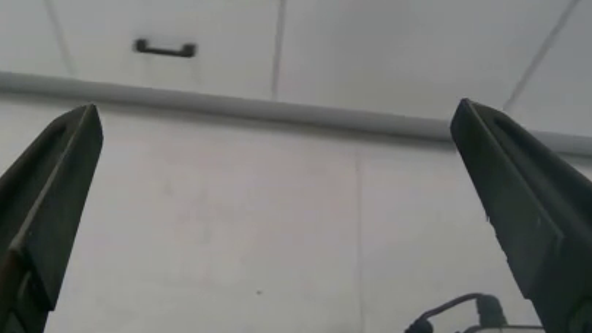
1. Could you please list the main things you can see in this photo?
I can see two dark gripper fingers, white panels, a small dark handle, a long grey horizontal strip, and some dark cable-like parts at the bottom right.
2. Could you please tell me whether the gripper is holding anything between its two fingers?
No, it isn't.
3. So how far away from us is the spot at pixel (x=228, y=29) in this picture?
It's roughly 0.738m from the lens.
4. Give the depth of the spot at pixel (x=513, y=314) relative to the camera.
0.801m, roughly.
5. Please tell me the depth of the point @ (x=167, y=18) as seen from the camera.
Maybe 0.725m.
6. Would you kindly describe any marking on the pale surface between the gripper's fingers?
It is mostly plain, with a thin vertical line and a small dark speck.
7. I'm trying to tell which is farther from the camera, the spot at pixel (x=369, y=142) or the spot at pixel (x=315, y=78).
Looks like the spot at pixel (x=369, y=142).
